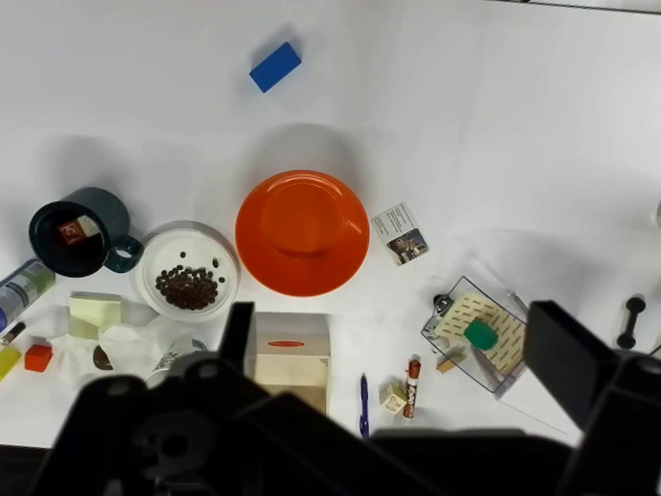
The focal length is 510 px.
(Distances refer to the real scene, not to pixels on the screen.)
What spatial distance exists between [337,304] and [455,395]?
0.827ft

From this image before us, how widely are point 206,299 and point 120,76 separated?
0.329 m

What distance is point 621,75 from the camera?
633 mm

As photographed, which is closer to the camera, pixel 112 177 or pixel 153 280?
pixel 112 177

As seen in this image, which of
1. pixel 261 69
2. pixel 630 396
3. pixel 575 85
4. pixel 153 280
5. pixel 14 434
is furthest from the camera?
pixel 14 434

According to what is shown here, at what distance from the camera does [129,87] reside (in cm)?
62.1

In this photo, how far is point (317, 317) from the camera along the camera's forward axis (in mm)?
772

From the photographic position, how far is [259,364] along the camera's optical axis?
80.5 centimetres

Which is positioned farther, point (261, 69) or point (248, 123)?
point (248, 123)

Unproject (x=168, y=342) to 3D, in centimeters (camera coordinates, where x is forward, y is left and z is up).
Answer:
(76.0, 25.0, -14.6)

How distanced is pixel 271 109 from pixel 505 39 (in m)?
0.290

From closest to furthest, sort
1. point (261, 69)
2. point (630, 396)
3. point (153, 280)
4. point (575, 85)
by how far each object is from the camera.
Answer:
point (630, 396) < point (261, 69) < point (575, 85) < point (153, 280)

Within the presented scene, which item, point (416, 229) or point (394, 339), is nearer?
point (416, 229)

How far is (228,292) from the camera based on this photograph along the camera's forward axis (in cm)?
74.3

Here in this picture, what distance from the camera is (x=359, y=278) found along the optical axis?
29.13 inches

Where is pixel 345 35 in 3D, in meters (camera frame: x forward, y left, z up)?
(0.605, -0.017, 0.253)

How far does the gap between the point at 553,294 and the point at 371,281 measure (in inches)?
10.22

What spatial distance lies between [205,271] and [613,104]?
576 millimetres

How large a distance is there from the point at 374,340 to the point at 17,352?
1.844 feet

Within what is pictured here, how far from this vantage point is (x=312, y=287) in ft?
2.246

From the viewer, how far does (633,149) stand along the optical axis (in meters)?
0.667

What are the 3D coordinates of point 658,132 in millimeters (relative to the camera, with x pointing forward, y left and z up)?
(660, -406, 143)

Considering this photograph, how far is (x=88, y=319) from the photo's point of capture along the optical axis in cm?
74.8
